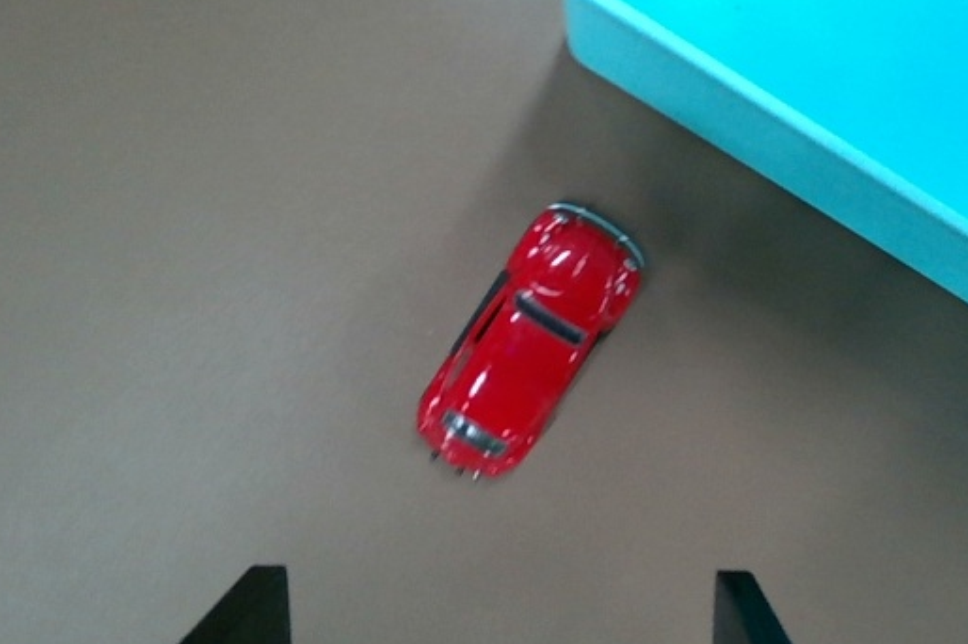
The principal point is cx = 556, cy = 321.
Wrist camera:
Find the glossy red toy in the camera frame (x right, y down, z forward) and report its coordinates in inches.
(0.1, -0.5, 10.7)
